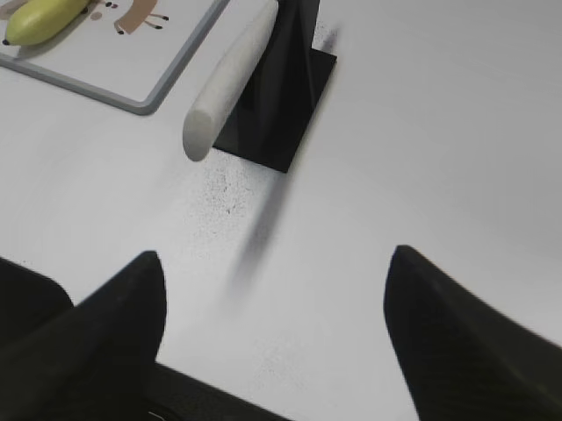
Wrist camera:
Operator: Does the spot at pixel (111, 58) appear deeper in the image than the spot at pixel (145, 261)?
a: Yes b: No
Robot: a
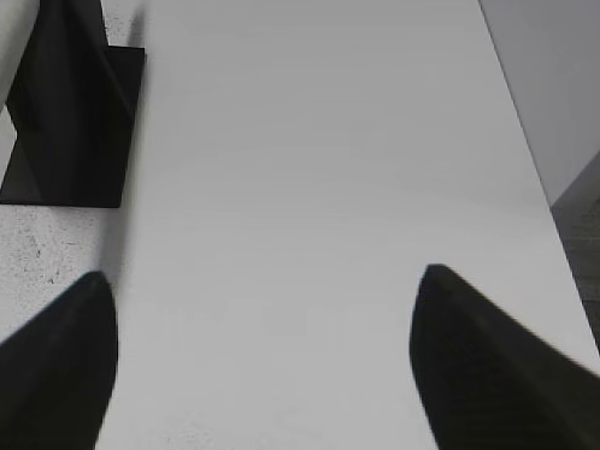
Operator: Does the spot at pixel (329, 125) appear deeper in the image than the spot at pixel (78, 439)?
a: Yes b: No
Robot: a
